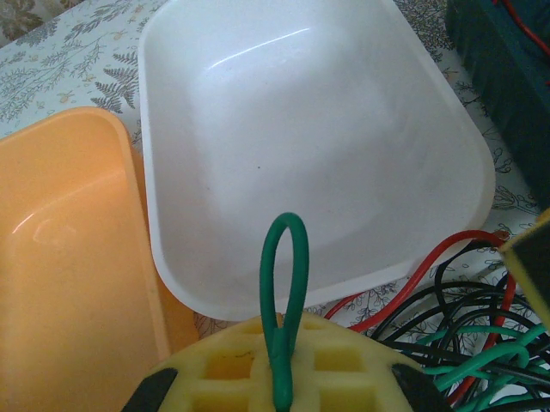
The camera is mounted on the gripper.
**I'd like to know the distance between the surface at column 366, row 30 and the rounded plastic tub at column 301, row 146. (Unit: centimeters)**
Around 9 centimeters.

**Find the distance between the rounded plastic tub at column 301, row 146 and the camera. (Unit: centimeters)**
Around 24 centimeters.

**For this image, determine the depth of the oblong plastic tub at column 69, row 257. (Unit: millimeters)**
Around 248 millimeters.

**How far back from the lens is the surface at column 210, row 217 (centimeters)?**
Around 23 centimeters.

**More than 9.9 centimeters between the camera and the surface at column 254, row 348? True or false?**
False.

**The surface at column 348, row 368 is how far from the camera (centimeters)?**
Around 7 centimeters.

